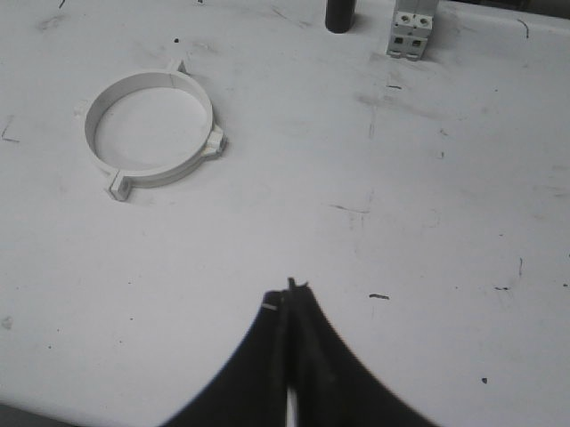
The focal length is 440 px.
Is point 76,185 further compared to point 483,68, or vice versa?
point 483,68

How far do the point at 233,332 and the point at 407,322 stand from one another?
0.135m

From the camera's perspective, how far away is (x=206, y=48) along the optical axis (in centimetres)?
46.9

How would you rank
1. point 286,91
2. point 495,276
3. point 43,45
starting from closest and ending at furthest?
1. point 495,276
2. point 286,91
3. point 43,45

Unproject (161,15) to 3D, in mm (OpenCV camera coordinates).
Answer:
(-134, -209, 491)

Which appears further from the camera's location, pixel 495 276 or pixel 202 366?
pixel 495 276

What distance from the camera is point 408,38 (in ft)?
1.426

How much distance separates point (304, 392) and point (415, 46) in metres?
0.432

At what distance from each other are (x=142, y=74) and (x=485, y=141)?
1.101ft

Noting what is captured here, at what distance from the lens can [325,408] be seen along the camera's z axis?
6.5 cm

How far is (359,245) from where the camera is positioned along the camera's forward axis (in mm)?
370

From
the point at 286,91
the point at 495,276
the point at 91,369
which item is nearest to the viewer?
the point at 91,369

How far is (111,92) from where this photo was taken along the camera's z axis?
1.409ft

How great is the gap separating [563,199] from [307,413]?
0.406 m

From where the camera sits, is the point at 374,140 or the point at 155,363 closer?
the point at 155,363

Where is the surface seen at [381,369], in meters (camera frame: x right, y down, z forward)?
(0.074, 0.123, 0.327)

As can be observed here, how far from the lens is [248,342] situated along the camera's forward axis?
86mm

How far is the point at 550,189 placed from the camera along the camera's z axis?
391 mm

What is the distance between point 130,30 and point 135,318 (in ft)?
1.032

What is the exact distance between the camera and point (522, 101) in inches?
17.07

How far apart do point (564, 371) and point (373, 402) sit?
1.108ft

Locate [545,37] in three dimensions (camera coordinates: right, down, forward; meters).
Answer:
(0.280, -0.176, 0.471)

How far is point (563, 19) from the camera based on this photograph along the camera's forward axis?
484 millimetres
